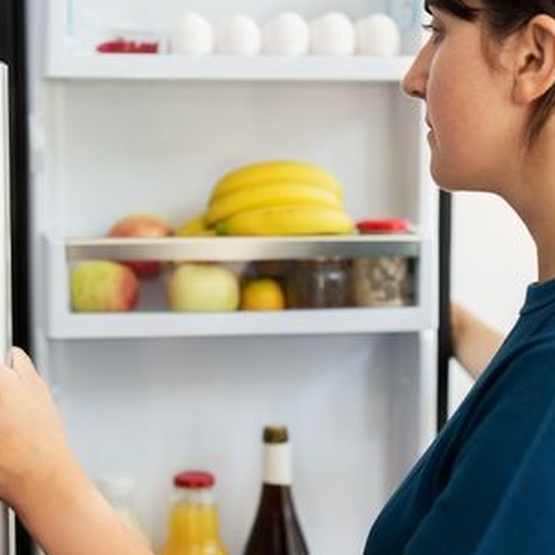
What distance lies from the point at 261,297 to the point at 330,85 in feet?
0.64

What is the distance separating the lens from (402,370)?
122cm

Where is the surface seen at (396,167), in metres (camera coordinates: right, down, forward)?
(0.10, -0.10, 1.22)

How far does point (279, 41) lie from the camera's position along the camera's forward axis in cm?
119

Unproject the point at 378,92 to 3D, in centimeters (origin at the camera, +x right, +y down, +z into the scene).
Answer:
(9, -16, 121)

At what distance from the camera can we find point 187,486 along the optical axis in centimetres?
120

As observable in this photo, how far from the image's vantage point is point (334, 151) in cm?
122

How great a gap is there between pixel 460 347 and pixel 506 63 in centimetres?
33

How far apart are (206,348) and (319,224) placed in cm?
15

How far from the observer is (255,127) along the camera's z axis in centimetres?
119

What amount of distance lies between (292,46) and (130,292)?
0.83 feet

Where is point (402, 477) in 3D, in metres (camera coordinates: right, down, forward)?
(0.10, 0.17, 1.18)

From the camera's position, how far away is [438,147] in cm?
100

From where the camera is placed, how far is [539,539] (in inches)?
32.6

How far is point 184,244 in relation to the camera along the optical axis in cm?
117

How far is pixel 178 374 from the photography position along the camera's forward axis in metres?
1.20

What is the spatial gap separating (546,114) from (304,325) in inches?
13.5

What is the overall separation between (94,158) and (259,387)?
0.80 ft
